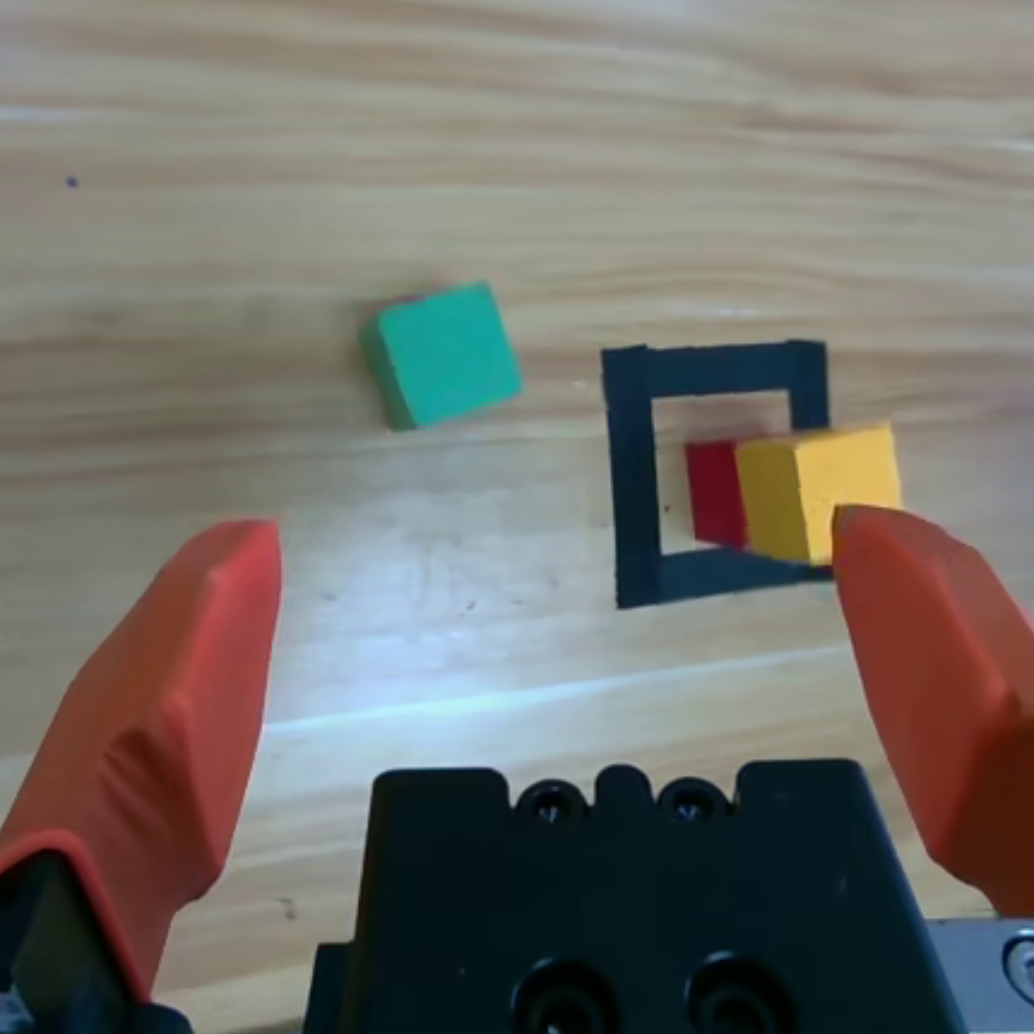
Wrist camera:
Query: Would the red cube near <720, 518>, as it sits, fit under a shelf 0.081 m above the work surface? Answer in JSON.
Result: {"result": true}
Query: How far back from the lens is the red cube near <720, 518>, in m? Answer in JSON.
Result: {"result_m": 0.37}
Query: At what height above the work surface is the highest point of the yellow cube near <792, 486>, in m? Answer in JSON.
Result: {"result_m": 0.08}
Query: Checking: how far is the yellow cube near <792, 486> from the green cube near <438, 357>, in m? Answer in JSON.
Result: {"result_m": 0.13}
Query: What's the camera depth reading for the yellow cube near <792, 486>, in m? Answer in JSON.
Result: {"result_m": 0.31}
